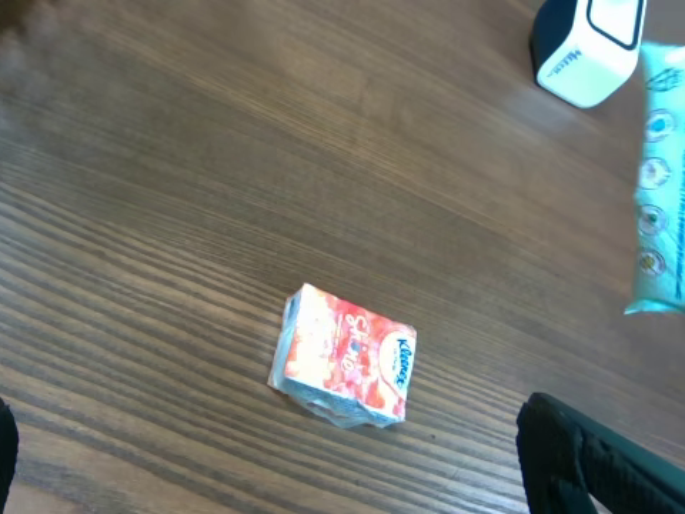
Operator: In order to align with the light-teal packet, should the arm translate left or right?
Robot: right
Operator: Quick check: fingertips to the light-teal packet, along the approach axis, how far in cm?
Robot: 10.0
